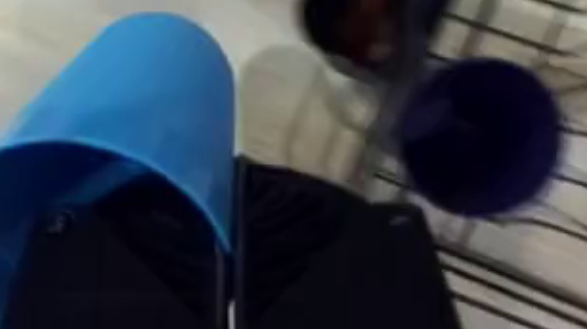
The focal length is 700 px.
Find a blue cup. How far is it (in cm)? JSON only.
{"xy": [482, 115], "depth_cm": 41.1}
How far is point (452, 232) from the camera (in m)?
0.444
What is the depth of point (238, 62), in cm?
46.6
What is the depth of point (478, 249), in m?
0.441
